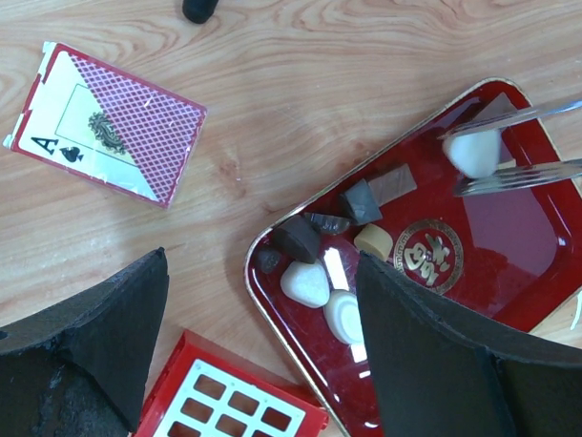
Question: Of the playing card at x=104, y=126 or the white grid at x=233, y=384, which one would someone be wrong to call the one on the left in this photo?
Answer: the white grid

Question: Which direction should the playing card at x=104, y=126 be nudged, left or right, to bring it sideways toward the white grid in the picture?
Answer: right

